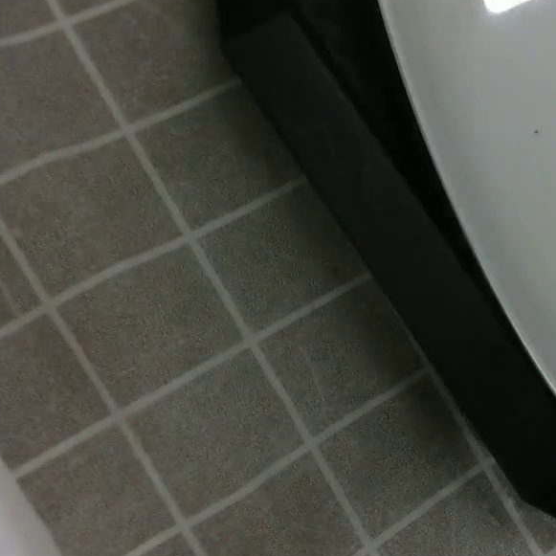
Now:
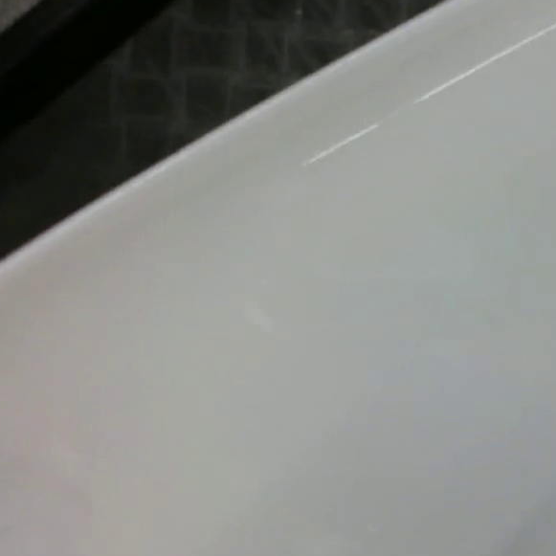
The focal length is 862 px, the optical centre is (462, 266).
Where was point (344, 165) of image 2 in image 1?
out of view
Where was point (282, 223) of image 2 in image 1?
out of view
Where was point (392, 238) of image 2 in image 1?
out of view
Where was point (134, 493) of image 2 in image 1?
out of view
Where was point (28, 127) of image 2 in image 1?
out of view
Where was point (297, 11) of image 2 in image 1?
out of view
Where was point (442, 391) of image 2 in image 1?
out of view
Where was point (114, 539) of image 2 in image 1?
out of view
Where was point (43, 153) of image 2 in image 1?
out of view
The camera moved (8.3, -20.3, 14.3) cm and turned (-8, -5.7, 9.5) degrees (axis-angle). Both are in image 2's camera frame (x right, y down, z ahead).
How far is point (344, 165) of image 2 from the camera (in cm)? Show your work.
Same point in image 1: out of view, so can't triangulate
Depth by eye ≈ 16.4 cm
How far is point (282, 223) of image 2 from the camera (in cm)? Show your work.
Same point in image 1: out of view, so can't triangulate
Depth by eye ≈ 16.2 cm
